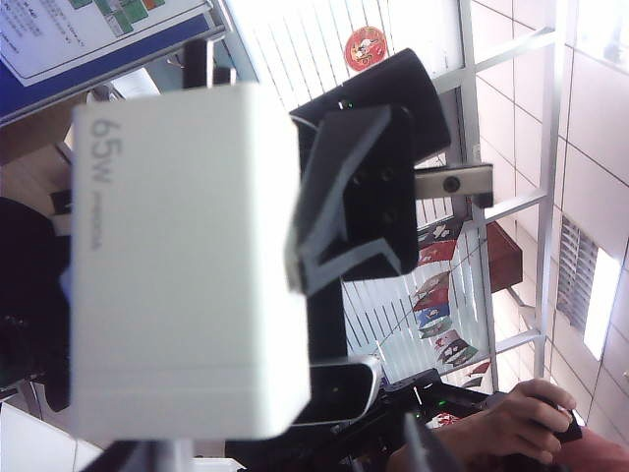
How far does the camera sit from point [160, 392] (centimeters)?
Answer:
7.9
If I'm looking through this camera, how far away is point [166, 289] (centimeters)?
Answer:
8.3
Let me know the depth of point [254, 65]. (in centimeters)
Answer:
158.5
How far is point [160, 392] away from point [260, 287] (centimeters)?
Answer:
2.5
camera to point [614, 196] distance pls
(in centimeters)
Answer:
224.9
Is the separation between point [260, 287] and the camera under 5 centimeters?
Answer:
No.
